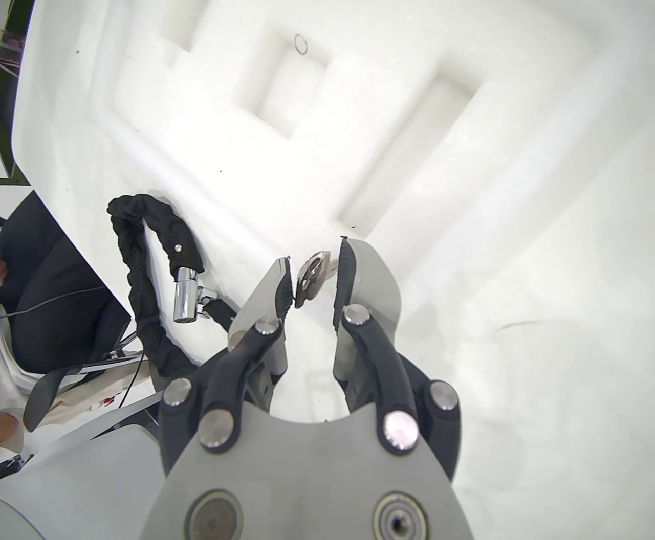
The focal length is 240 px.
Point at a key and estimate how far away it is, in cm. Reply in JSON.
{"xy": [311, 276], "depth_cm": 11.8}
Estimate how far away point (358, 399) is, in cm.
7.4
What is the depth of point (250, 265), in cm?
21.9
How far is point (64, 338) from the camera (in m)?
0.504
